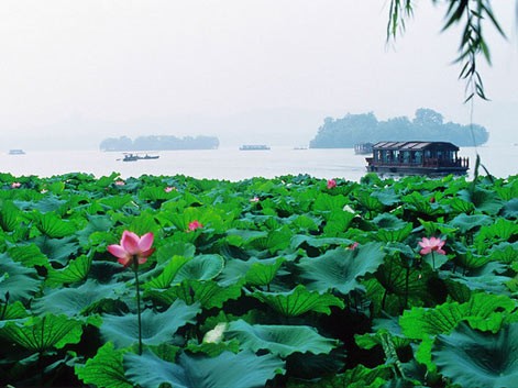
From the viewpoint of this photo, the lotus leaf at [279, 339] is four hundred twenty-four centimetres away.
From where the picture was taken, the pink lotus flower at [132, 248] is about four hundred eighteen centimetres away.
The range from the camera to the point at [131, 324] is four hundred thirty-nine centimetres.
